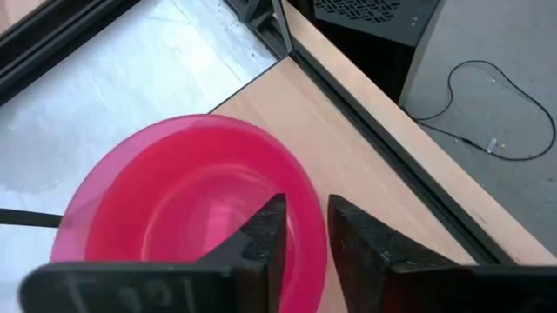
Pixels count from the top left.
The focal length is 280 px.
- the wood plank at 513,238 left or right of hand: right
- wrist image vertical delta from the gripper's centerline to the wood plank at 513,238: 4.8 cm down
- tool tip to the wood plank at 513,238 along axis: 4.4 cm
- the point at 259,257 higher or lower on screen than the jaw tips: lower
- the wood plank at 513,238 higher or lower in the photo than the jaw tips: lower
